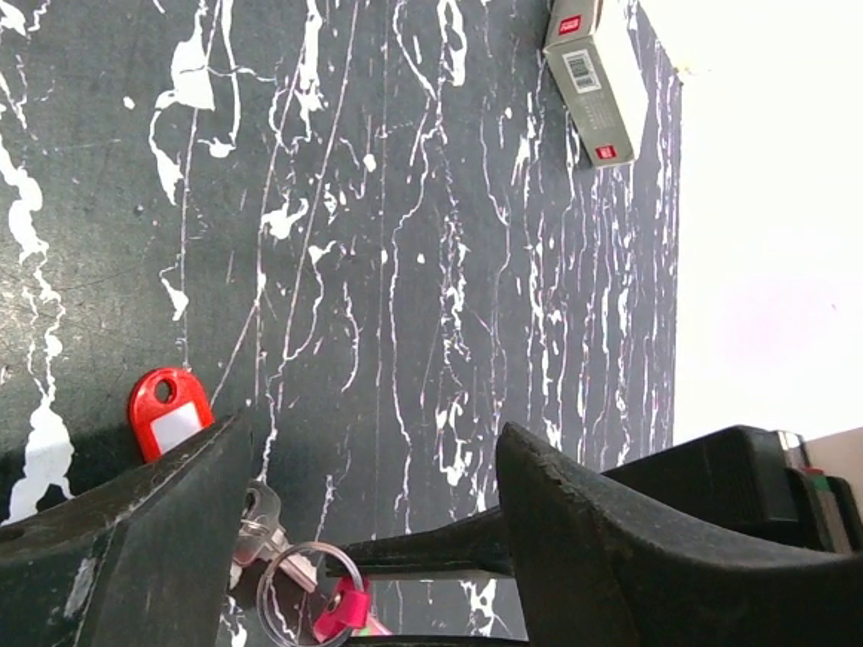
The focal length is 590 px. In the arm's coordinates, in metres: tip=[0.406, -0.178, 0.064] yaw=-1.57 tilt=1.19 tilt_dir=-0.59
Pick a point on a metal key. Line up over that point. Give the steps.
Metal key: pixel (263, 540)
Going straight down, the gripper lands at: (242, 421)
Offset right in the image ≈ 0.008 m
Offset up in the image ≈ -0.038 m
Image right, in the arm's axes = (cos(yaw), sin(yaw)) = (cos(-1.57), sin(-1.57)) = (0.001, -1.000)
Image up, in the arm's axes = (-sin(yaw), cos(yaw)) = (1.000, 0.001)
Move = offset right × image right + offset up × image up = 0.008 × (0.001, -1.000) + (-0.038) × (1.000, 0.001) = (-0.038, -0.008) m
New position = tip + move = (0.406, -0.178) + (-0.038, -0.008) = (0.368, -0.186) m
Length of the move = √((-0.038)² + (-0.008)²) = 0.039 m
Lined up already (within 0.02 m)? 0.039 ≥ 0.02, so no
